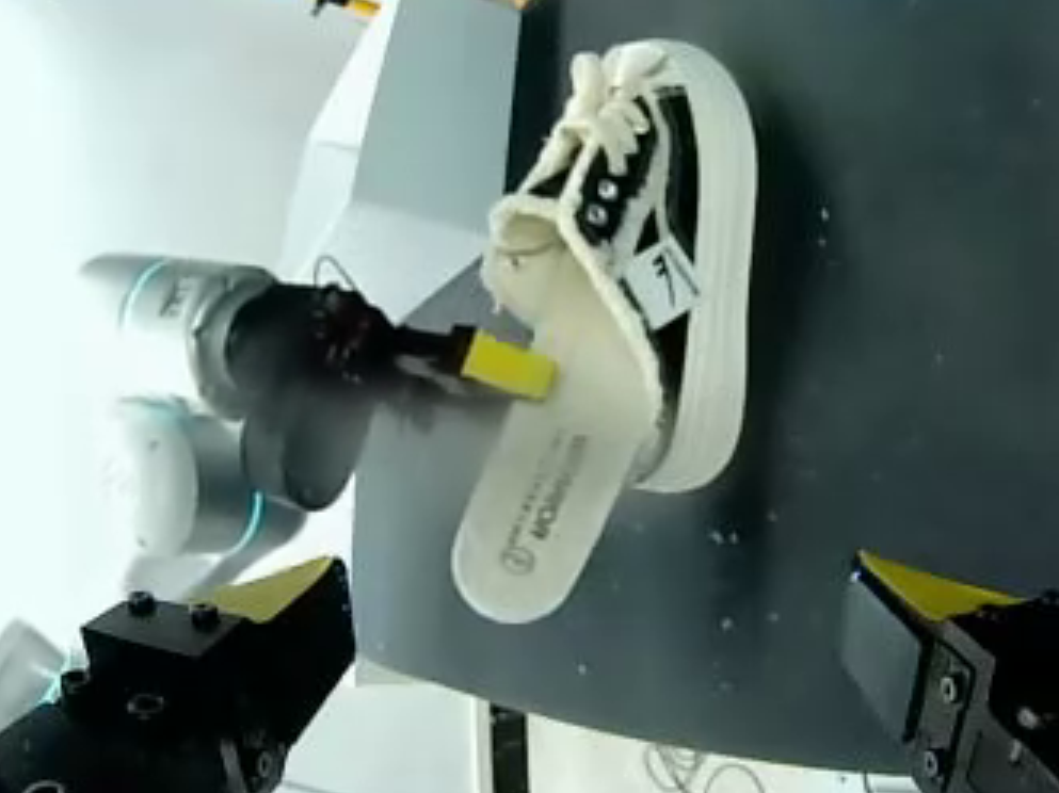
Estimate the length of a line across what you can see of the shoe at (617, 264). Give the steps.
Real size ~ 13.3 cm
Edges: (488, 257), (746, 271)
Size in pixels = sqrt((746 - 488)**2 + (271 - 257)**2) = 258 px
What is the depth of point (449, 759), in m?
1.58
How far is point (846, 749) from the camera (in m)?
0.23
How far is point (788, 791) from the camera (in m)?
1.00
